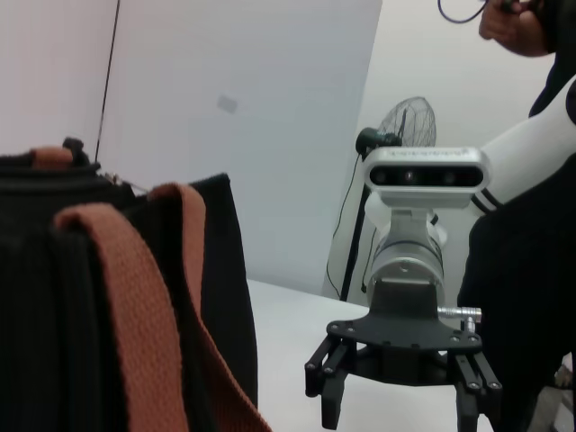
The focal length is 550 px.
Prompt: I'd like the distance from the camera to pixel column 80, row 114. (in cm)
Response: Approx. 83.4 cm

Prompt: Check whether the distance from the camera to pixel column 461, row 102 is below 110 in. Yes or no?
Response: Yes

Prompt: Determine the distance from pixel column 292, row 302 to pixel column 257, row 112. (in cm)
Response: Approx. 30.1 cm

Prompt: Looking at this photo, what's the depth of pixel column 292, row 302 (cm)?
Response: Approx. 83.3 cm

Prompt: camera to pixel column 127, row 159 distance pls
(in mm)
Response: Approx. 896 mm

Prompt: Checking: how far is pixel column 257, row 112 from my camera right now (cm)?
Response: Approx. 86.2 cm

